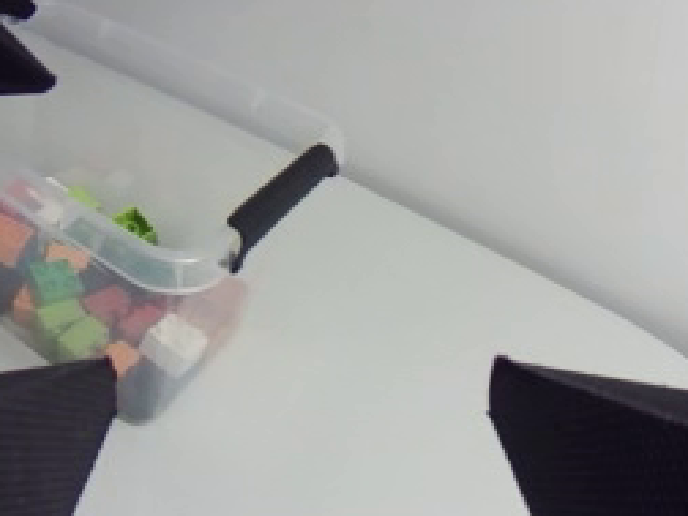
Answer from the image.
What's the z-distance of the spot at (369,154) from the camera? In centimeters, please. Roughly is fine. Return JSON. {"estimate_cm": 69}
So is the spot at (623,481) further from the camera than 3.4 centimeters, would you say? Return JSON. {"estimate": true}
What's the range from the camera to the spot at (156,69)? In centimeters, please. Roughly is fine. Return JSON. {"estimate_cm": 42}
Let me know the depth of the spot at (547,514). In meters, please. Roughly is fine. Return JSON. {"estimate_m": 0.08}
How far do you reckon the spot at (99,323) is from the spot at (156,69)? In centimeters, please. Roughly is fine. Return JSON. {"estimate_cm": 20}
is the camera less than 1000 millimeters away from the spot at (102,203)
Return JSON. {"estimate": true}
